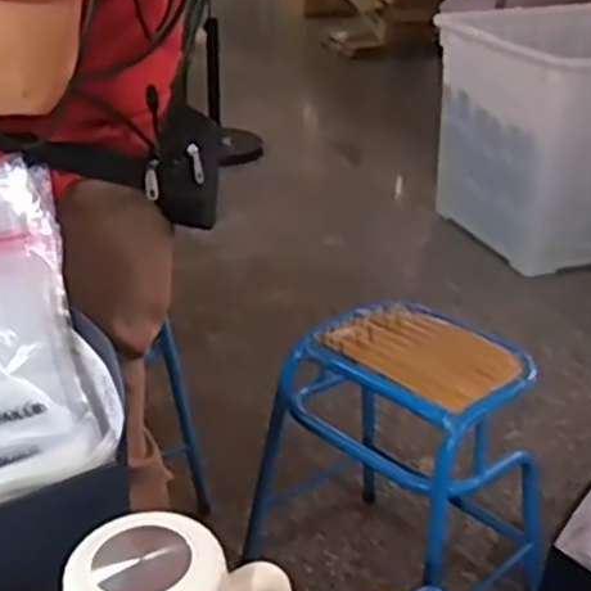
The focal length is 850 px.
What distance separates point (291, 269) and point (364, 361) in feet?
4.284

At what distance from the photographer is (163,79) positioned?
79.8cm

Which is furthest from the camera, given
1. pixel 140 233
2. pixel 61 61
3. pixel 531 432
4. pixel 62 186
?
pixel 531 432

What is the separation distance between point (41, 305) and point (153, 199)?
0.216m

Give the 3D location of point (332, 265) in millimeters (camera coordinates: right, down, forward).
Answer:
(101, -83, 2459)

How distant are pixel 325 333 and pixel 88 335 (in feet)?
2.282

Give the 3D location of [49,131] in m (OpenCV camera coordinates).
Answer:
(-0.214, -0.142, 0.741)

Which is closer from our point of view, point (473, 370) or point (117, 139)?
point (117, 139)

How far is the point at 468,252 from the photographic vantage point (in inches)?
106.85

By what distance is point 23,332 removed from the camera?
65.5 cm

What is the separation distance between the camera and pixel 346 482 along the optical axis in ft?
5.608

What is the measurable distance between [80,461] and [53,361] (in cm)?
17.5

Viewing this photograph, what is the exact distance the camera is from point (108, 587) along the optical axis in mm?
427

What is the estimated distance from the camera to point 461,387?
3.928 ft

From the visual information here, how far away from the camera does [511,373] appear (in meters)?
1.238

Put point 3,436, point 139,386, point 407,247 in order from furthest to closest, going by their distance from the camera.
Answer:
point 407,247
point 139,386
point 3,436

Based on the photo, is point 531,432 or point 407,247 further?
point 407,247

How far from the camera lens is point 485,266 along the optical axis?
8.640 ft

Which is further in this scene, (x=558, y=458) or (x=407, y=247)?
(x=407, y=247)

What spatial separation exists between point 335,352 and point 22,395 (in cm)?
72.4

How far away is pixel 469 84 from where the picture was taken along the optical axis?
2580 mm

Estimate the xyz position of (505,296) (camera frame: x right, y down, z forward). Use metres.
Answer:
(0.582, 0.006, 2.461)

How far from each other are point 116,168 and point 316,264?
170.8 cm
